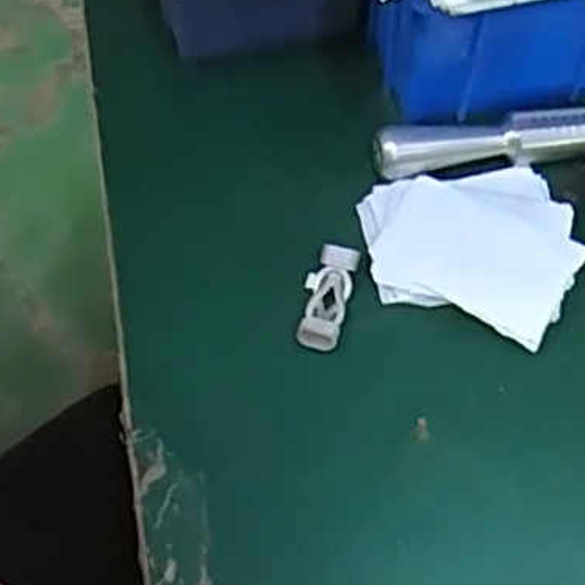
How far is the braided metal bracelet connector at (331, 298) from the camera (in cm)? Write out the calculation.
Edges: (339, 245), (311, 349)
Real span ≈ 4.3 cm
Span in pixels = √((339 − 311)² + (349 − 245)²) = 108 px
Focal length ≈ 890 px
Distance = focal length × real span ÷ span in pixels = 890 × 4.3 ÷ 108 = 35.4 cm
